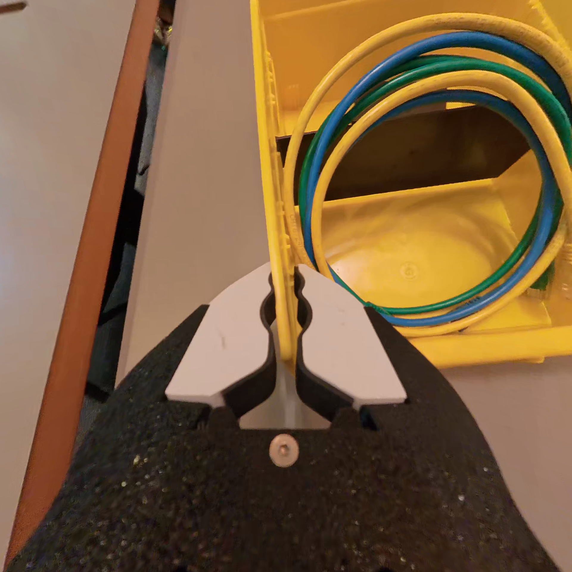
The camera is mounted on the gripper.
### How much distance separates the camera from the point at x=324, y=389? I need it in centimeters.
~6.7 centimeters

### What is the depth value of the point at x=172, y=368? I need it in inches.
~2.8 inches

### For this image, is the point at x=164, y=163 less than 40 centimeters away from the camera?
Yes

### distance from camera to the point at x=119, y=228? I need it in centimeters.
~26.0 centimeters

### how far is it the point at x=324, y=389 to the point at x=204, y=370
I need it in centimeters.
~3.5 centimeters

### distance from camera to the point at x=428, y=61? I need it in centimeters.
~12.6 centimeters

